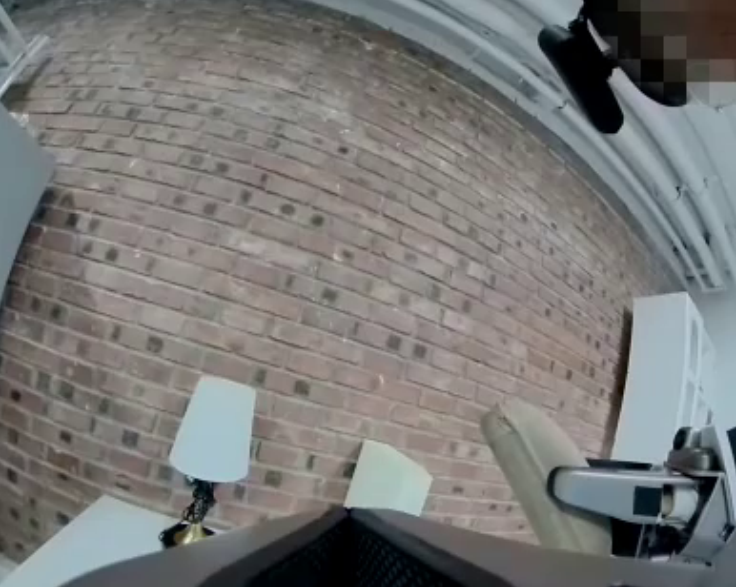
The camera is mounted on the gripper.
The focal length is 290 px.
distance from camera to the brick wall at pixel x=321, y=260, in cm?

75 cm.

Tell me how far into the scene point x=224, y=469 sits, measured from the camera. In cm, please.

42 cm.

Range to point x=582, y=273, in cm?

111 cm.

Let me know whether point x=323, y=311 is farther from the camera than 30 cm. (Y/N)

Y.

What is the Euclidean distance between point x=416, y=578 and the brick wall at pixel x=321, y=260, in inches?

29 in.

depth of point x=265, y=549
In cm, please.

6 cm.

